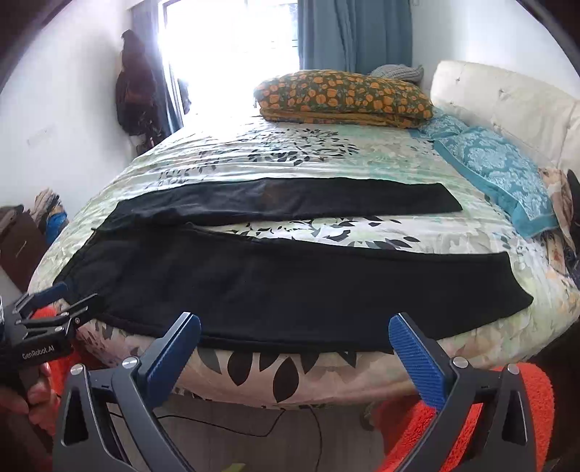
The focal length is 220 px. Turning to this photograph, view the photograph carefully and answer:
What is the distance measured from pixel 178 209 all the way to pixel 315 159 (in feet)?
1.469

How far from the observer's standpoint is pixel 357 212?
0.425 meters

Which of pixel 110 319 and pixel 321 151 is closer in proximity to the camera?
pixel 110 319

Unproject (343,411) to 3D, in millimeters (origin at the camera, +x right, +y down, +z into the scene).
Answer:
(145, 470, 512)

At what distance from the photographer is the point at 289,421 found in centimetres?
50.1

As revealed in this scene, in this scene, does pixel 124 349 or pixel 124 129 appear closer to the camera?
pixel 124 349

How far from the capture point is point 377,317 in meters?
0.249

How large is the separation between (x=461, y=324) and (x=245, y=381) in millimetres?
285

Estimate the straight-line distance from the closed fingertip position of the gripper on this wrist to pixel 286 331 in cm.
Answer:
12.6

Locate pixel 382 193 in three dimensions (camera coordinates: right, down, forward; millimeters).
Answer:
(207, -129, 478)

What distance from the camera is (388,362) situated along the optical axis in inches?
8.49

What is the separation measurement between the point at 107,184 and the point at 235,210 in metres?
0.742

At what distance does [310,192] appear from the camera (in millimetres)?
479

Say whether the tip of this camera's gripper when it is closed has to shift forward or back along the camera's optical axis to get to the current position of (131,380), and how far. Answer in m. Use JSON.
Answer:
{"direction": "back", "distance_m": 0.079}

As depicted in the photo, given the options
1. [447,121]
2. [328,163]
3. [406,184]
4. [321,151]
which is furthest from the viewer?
[447,121]

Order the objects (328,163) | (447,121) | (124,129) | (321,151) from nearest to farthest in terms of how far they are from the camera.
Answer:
(328,163) → (321,151) → (447,121) → (124,129)

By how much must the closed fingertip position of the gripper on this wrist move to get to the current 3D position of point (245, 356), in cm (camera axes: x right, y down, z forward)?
(-5.5, 8.4, 9.9)

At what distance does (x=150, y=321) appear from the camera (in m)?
0.246

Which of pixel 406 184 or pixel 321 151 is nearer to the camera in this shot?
pixel 406 184

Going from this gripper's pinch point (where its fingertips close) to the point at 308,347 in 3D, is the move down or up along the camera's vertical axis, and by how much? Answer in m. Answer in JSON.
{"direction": "down", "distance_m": 0.071}

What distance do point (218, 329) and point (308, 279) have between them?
0.440 feet

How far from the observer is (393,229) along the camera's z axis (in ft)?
1.259

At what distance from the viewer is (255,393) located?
221 mm

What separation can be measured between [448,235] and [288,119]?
1.014 meters

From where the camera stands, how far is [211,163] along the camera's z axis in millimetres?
661

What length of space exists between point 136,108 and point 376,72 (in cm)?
256.2

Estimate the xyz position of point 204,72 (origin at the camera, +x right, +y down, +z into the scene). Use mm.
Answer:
(-1299, -2582, 2314)
